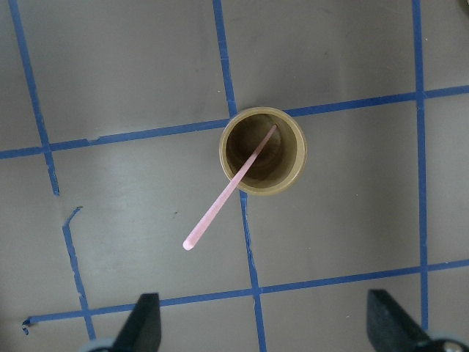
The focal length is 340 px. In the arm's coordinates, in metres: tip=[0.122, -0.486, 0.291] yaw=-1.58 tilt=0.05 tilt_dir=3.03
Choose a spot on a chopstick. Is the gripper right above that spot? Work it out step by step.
Chopstick: at (223, 199)
Going straight down, the gripper lands at: (246, 189)
Gap right in the image ≈ -0.023 m
Gap up in the image ≈ 0.022 m, ignoring height (the point only appears below the landing spot because of the viewpoint)
Image right, in the arm's axes = (cos(yaw), sin(yaw)) = (cos(-1.58), sin(-1.58)) = (-0.009, -1.000)
Image up, in the arm's axes = (-sin(yaw), cos(yaw)) = (1.000, -0.009)
Move = gap right * image right + gap up * image up = -0.023 * (-0.009, -1.000) + 0.022 * (1.000, -0.009) = (0.022, 0.023) m
Target = tip + move = (0.122, -0.486) + (0.022, 0.023) = (0.144, -0.463) m
Length of the move = sqrt(0.022^2 + 0.023^2) = 0.032 m
Lined up (within 0.02 m)? 0.032 >= 0.02, so no
